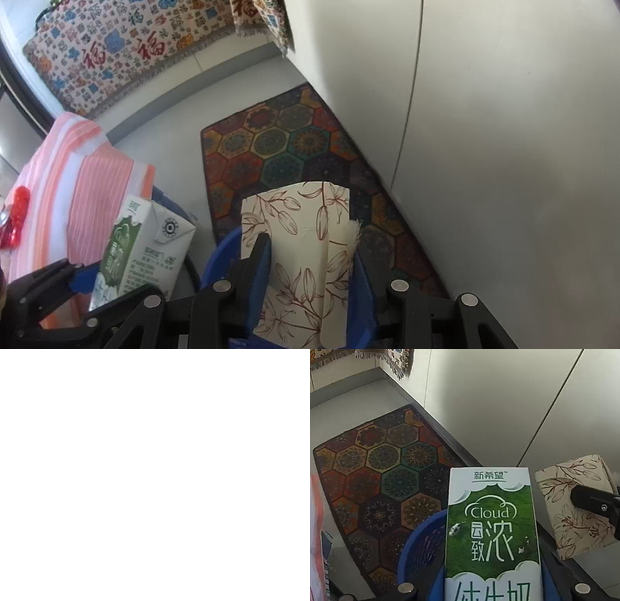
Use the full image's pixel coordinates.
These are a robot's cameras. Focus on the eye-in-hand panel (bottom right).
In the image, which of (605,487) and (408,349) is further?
(408,349)

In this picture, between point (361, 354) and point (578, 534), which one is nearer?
point (578, 534)

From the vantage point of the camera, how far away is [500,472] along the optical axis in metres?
0.12

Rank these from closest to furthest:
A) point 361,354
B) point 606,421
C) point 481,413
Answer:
point 606,421
point 481,413
point 361,354

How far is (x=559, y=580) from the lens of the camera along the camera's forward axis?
0.238 ft

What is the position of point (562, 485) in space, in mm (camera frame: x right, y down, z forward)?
(80, 8, 159)

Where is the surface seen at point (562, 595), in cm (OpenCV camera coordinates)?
(3.6, 4.6, 6.3)

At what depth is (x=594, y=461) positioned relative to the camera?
0.16m

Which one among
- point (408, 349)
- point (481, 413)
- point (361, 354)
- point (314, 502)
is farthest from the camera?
point (361, 354)

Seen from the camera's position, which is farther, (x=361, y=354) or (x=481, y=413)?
(x=361, y=354)

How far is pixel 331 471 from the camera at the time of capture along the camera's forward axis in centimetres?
62.5

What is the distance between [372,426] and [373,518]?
1.325ft

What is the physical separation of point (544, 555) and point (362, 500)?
614 millimetres

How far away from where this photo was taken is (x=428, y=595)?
0.07 m

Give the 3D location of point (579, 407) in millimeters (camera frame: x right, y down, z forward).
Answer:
(195, -122, 311)

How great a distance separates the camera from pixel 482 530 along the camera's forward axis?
100 mm

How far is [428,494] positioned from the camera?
0.64 metres

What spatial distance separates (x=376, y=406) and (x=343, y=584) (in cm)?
73.4

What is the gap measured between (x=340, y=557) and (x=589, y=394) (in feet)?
2.25

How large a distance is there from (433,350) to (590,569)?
30.23 inches

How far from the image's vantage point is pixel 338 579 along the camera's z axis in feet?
1.42

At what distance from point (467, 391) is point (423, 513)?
363 millimetres

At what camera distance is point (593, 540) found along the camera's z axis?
138 mm
